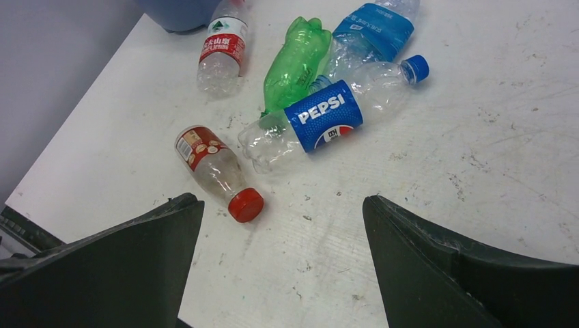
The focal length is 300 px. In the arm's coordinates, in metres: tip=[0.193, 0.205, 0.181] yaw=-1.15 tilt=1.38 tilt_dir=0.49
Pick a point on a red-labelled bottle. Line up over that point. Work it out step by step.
Red-labelled bottle: at (209, 160)
Going straight down, the gripper lands at: (348, 262)
Offset right in the picture ≈ -0.146 m
Offset up in the picture ≈ 0.120 m
Picture right, in the arm's axes = (cos(yaw), sin(yaw)) = (cos(-1.15), sin(-1.15)) = (0.408, -0.913)
Picture up, in the arm's axes = (-sin(yaw), cos(yaw)) = (0.913, 0.408)
Move = offset right * picture right + offset up * picture up = -0.146 * (0.408, -0.913) + 0.120 * (0.913, 0.408) = (0.050, 0.182) m
Goal = tip + move = (0.193, 0.205) + (0.050, 0.182) = (0.243, 0.387) m
Length of the move = sqrt(0.050^2 + 0.182^2) = 0.189 m
Lined up to begin with (within 0.02 m)? 0.189 >= 0.02, so no
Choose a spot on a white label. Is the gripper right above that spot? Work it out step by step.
White label: at (226, 25)
Going straight down, the gripper lands at: (348, 262)
Offset right in the picture ≈ -0.149 m
Offset up in the picture ≈ 0.369 m
Picture right, in the arm's axes = (cos(yaw), sin(yaw)) = (cos(-1.15), sin(-1.15)) = (0.408, -0.913)
Picture up, in the arm's axes = (-sin(yaw), cos(yaw)) = (0.913, 0.408)
Move = offset right * picture right + offset up * picture up = -0.149 * (0.408, -0.913) + 0.369 * (0.913, 0.408) = (0.276, 0.287) m
Goal = tip + move = (0.193, 0.205) + (0.276, 0.287) = (0.469, 0.492) m
Length of the move = sqrt(0.276^2 + 0.287^2) = 0.398 m
Lined up (within 0.02 m)? 0.398 >= 0.02, so no
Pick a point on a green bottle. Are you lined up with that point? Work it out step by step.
Green bottle: at (292, 72)
Going straight down, the gripper lands at: (348, 262)
Offset right in the picture ≈ -0.039 m
Offset up in the picture ≈ 0.229 m
Picture right, in the arm's axes = (cos(yaw), sin(yaw)) = (cos(-1.15), sin(-1.15)) = (0.408, -0.913)
Picture up, in the arm's axes = (-sin(yaw), cos(yaw)) = (0.913, 0.408)
Move = offset right * picture right + offset up * picture up = -0.039 * (0.408, -0.913) + 0.229 * (0.913, 0.408) = (0.193, 0.129) m
Goal = tip + move = (0.193, 0.205) + (0.193, 0.129) = (0.386, 0.334) m
Length of the move = sqrt(0.193^2 + 0.129^2) = 0.232 m
Lined up (within 0.02 m)? 0.232 >= 0.02, so no
